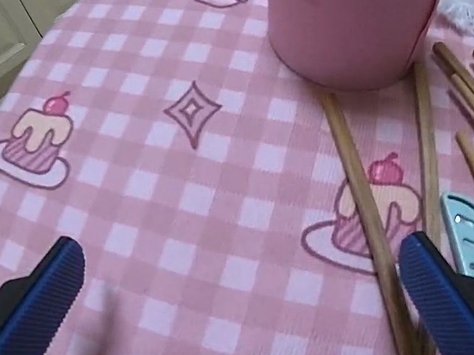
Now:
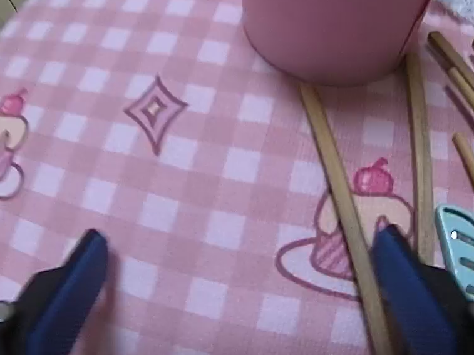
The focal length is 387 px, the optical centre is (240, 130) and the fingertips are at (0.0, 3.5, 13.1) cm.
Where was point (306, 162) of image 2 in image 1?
[326, 156]
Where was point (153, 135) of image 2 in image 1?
[191, 132]
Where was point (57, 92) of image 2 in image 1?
[100, 94]
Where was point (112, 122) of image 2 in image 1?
[153, 120]
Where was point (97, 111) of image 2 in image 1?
[139, 111]
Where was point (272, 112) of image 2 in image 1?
[296, 113]
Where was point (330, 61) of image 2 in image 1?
[347, 69]
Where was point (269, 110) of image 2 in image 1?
[293, 111]
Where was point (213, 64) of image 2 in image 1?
[243, 71]
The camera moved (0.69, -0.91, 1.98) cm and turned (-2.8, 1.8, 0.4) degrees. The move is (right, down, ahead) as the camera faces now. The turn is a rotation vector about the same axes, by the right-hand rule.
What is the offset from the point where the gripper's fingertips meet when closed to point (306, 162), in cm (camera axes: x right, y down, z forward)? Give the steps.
In image 1: (326, 156)
Lens distortion: small
With the camera's turn undone = (326, 156) rotated by (2.8, -1.8, -0.4) degrees = (313, 136)
Disparity in y = 136 - 162 = -26 px
Pixels from centre = 136 - 130 = 6 px
Depth = (focal length * move down - pixels from centre * move ahead) / disparity = (387 * (-0.91) - 6 * 1.98) / (-26) = (-352.17 - 11.88) / (-26) = -364.05 / (-26) = 14.0 cm
Right of the camera = (x - centre x) * depth / focal length = (306 - 240) * 14.0 / 387 = 2.4 cm
Down from the camera = (y - centre y) * depth / focal length = (162 - 130) * 14.0 / 387 = 1.2 cm
Offset = (right, down, depth) - fingertips = (2.4, 1.2, 14.0) - (0.0, 3.5, 13.1) = (2.4, -2.3, 0.9) cm
Between the fingers? no
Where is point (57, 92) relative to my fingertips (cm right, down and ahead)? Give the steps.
In image 1: (100, 94)
Lens distortion: too large to triangulate
Estimated depth ≈ 15.7 cm
Right of the camera ≈ -8.1 cm
Down from the camera ≈ -1.7 cm
Offset = (right, down, depth) - fingertips = (-8.1, -1.7, 15.7) - (0.0, 3.5, 13.1) = (-8.1, -5.2, 2.6) cm
Between the fingers? no
